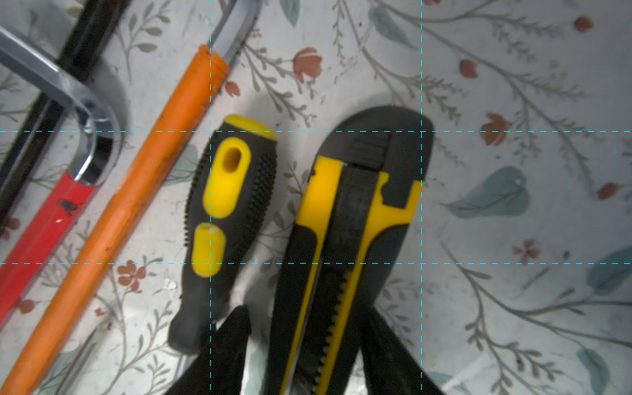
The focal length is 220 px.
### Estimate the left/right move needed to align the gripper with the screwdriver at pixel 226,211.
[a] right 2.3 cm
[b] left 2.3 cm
[b] left 2.3 cm

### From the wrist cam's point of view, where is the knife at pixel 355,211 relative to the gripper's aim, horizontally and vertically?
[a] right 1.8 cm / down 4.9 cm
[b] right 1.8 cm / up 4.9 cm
[b] right 1.8 cm / up 4.9 cm

